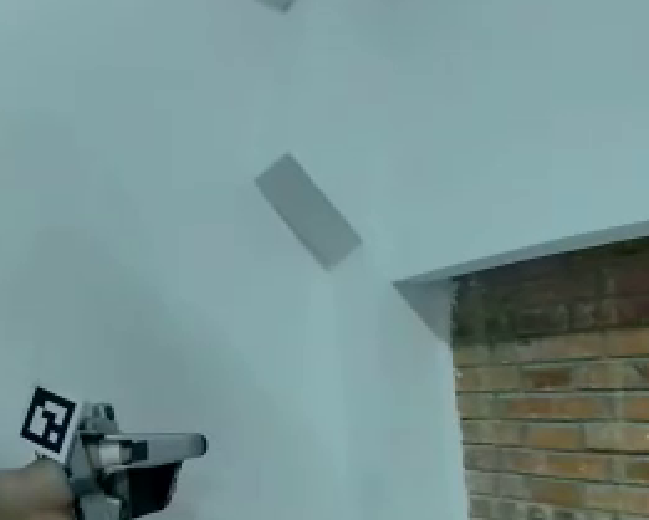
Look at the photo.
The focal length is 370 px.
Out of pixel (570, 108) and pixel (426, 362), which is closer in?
Pixel (570, 108) is closer to the camera.

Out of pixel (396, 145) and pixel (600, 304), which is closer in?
Pixel (600, 304) is closer to the camera.

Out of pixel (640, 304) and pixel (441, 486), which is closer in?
Pixel (640, 304) is closer to the camera.

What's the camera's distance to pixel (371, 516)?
It's about 673 mm away.

